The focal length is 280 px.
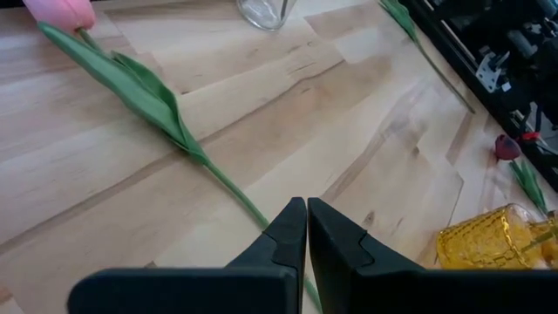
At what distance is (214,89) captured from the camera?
9.14 inches

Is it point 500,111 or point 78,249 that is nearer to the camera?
point 78,249

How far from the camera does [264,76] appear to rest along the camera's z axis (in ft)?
0.888

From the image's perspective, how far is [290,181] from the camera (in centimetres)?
23.1

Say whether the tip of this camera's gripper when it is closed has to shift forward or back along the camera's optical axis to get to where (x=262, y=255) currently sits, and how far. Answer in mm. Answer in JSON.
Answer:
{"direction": "back", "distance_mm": 47}

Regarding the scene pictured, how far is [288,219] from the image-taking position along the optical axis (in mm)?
84

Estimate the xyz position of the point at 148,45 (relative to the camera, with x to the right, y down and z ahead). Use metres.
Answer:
(-0.103, -0.088, 0.218)

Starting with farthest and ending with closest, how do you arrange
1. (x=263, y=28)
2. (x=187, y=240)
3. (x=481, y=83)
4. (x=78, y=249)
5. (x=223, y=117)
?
1. (x=481, y=83)
2. (x=263, y=28)
3. (x=223, y=117)
4. (x=187, y=240)
5. (x=78, y=249)

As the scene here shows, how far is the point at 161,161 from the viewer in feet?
0.601

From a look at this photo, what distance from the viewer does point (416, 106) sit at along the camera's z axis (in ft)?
1.341

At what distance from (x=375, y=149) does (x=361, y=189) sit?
6.2cm

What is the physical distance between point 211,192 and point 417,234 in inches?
8.40

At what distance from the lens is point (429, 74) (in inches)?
19.29

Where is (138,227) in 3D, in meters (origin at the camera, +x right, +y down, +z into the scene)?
(-0.082, 0.039, 0.160)

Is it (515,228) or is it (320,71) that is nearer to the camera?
(515,228)

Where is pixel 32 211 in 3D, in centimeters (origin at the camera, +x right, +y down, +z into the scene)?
(-12.4, 2.6, 13.9)

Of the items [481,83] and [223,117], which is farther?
[481,83]

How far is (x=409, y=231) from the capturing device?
0.917 ft

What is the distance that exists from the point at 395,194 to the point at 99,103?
0.271 meters

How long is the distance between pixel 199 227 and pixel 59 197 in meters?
0.075

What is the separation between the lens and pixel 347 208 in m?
0.250

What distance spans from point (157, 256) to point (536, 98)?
27.06 inches

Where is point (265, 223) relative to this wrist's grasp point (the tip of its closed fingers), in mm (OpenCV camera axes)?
(-22, 27, 91)

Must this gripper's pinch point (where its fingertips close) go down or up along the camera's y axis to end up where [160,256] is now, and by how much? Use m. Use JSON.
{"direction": "down", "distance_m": 0.036}

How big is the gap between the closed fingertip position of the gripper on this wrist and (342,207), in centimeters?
14.7

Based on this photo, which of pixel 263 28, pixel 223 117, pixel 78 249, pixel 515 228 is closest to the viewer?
pixel 78 249

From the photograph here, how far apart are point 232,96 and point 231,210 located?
0.100 meters
